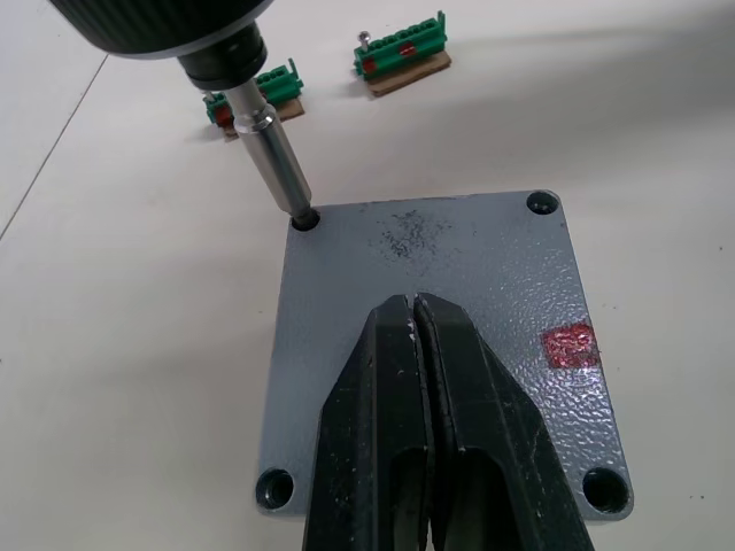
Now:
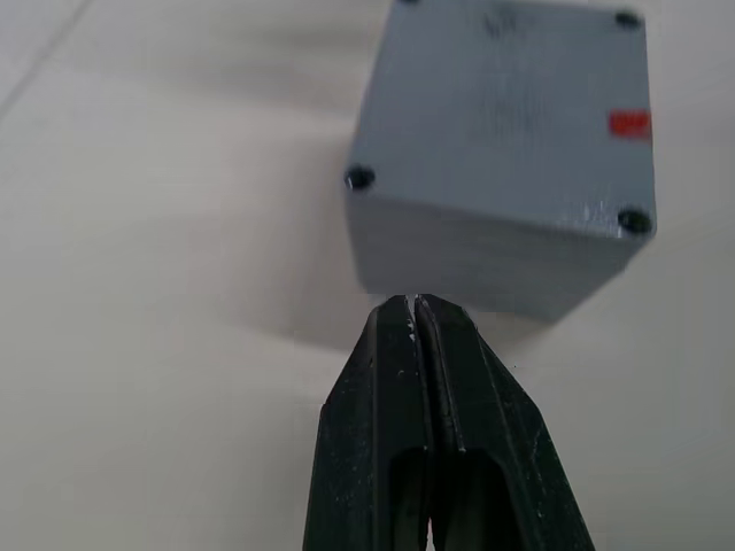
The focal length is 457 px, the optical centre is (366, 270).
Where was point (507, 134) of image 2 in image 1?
hidden
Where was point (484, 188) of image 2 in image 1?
hidden
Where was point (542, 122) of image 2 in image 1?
hidden
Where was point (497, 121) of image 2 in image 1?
hidden
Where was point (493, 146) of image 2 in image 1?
hidden
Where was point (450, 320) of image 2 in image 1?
on the gripper
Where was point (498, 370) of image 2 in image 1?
on the gripper
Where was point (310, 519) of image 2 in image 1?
on the gripper
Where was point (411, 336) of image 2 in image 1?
on the gripper
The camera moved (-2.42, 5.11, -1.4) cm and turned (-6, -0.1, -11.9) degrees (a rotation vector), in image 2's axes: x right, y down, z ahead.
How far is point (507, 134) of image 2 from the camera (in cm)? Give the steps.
In image 1: hidden, so can't triangulate
Estimated depth: about 11.6 cm
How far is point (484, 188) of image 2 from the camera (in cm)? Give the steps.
In image 1: hidden, so can't triangulate
Estimated depth: about 10.9 cm
